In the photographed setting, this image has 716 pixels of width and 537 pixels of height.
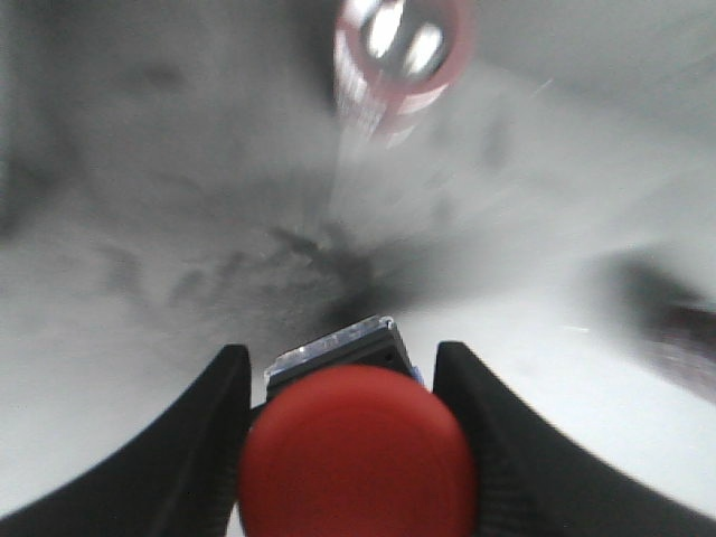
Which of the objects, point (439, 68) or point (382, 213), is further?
point (382, 213)

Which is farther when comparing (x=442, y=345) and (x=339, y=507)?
(x=442, y=345)

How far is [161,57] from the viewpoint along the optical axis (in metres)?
0.18

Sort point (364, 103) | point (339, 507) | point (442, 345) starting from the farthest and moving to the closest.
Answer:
1. point (364, 103)
2. point (442, 345)
3. point (339, 507)

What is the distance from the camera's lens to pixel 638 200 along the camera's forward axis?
184 millimetres

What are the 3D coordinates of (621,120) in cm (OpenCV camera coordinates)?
(9.1, -4.1, 18.4)

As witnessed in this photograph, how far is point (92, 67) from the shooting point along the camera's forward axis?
7.05 inches

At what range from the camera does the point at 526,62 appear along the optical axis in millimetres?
182

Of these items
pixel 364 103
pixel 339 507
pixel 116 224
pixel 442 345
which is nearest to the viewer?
pixel 339 507

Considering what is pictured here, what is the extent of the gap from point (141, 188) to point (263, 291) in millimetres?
52

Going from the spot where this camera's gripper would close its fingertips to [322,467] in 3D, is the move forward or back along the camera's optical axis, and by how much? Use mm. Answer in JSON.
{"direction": "back", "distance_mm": 38}

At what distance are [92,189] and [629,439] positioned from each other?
0.20 metres

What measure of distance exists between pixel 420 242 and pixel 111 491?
5.17 inches

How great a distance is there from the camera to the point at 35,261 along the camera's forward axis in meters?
0.18

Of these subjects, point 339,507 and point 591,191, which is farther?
point 591,191

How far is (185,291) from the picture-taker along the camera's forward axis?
0.597 ft

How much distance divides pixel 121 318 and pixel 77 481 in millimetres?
119

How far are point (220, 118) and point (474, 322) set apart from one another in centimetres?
10.7

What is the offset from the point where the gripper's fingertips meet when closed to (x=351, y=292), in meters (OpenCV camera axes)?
(0.002, -0.014, 0.063)

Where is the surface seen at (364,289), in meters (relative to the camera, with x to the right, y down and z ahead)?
(0.006, 0.015, 0.183)

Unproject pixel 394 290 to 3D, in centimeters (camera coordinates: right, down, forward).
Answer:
(1.6, 1.5, 18.4)

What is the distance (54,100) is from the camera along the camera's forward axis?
0.587ft

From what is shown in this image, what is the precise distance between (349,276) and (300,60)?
2.85 inches

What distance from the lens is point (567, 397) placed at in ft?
0.61

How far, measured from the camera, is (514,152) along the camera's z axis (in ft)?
0.60

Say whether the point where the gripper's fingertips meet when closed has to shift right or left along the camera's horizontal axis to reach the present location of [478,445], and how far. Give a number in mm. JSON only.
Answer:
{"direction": "right", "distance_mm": 20}

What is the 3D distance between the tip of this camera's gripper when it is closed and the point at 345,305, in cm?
6.4
